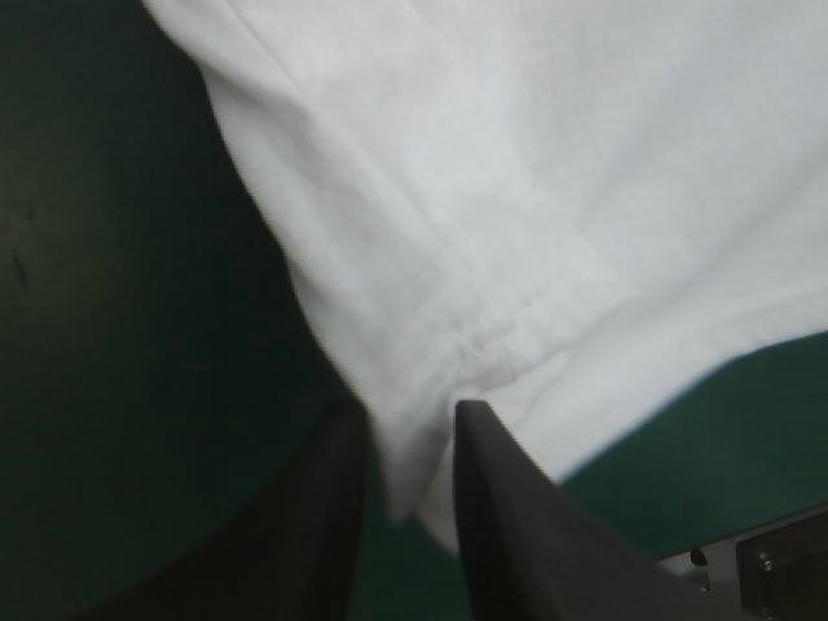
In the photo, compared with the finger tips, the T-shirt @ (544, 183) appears higher.
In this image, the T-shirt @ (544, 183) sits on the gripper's right.
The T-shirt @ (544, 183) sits 17.2 cm from the camera.
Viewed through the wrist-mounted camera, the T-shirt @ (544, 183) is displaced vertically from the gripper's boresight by 3.5 cm up.
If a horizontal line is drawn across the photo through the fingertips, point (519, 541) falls below it.
